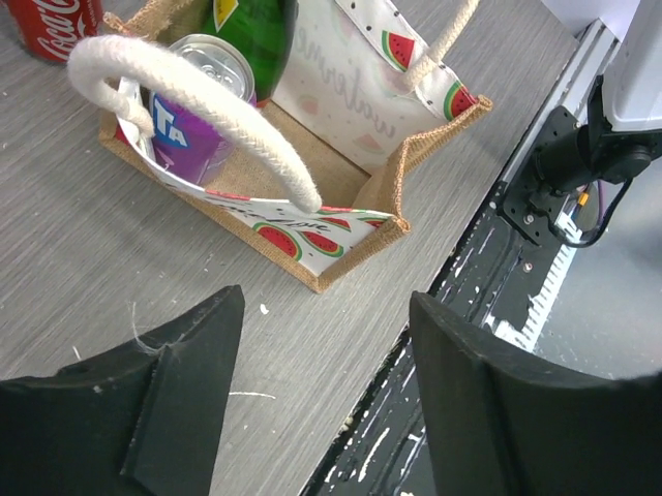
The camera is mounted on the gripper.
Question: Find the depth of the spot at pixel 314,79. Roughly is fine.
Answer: around 327 millimetres

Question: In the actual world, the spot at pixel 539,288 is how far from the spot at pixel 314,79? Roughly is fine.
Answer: around 330 millimetres

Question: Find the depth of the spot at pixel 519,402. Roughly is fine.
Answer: around 64 millimetres

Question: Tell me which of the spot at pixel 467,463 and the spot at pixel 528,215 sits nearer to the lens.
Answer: the spot at pixel 467,463

